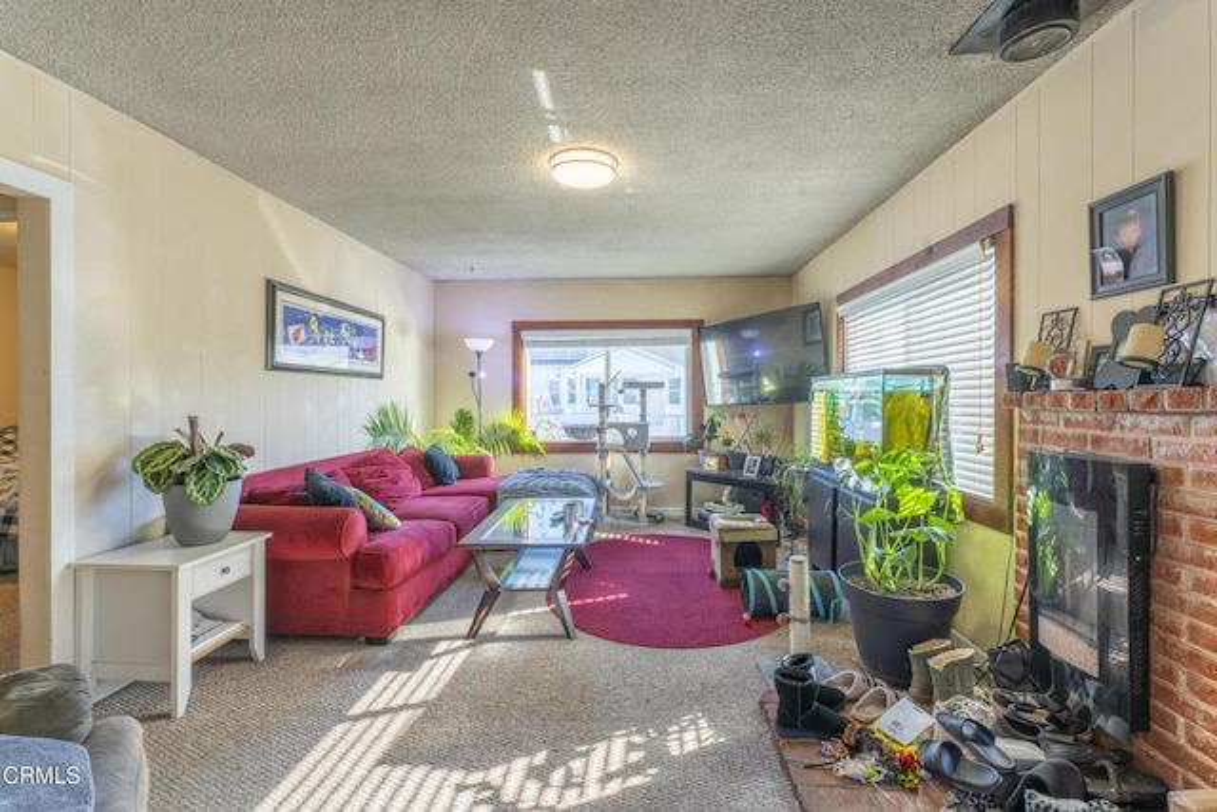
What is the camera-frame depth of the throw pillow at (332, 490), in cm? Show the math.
Edges: (305, 496), (354, 496)
Actual size parallel to the image plane ≈ 24.4 cm
Apparent size = 354 - 305 = 49 px
Focal length ≈ 570 px
Distance = focal length * actual size / apparent size = 570 * 24.4 / 49 = 283.8 cm
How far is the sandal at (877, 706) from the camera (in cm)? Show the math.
Edges: (855, 720), (891, 688)
Actual size parallel to the image plane ≈ 17.4 cm
Apparent size = sqrt((891 - 855)^2 + (720 - 688)^2) = 48 px
Distance = focal length * actual size / apparent size = 570 * 17.4 / 48 = 206.6 cm
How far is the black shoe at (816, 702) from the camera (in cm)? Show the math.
Edges: (774, 720), (849, 720)
Actual size parallel to the image plane ≈ 25.5 cm
Apparent size = 849 - 774 = 75 px
Distance = focal length * actual size / apparent size = 570 * 25.5 / 75 = 193.8 cm
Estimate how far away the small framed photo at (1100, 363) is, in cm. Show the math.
Edges: (1103, 344), (1092, 388)
Actual size parallel to the image plane ≈ 15.0 cm
Apparent size = sqrt((1103 - 1092)^2 + (388 - 344)^2) = 45 px
Distance = focal length * actual size / apparent size = 570 * 15.0 / 45 = 190.0 cm
